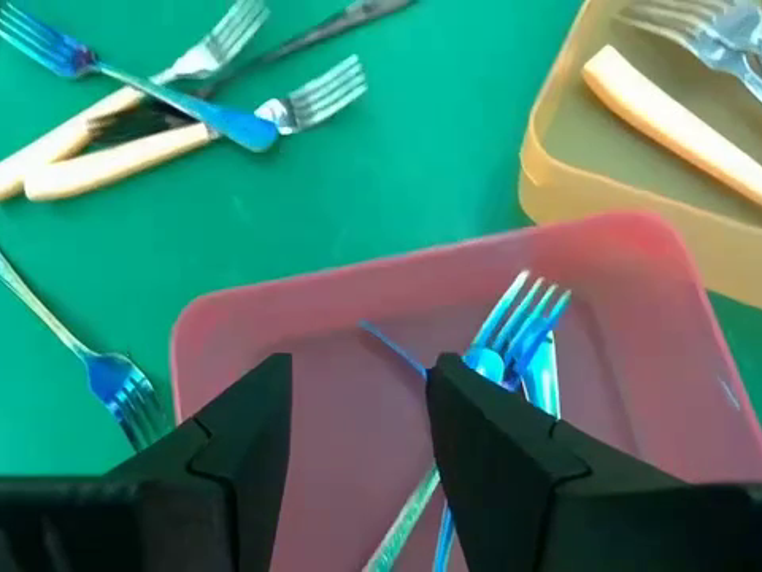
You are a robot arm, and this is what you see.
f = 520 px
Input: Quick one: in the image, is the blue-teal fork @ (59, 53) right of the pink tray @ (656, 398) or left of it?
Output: Left.
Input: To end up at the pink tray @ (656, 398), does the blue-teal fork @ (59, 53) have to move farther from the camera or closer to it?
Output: Closer.
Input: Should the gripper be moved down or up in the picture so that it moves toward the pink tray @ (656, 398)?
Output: Down.
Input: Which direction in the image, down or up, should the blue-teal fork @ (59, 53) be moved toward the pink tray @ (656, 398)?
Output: Down.
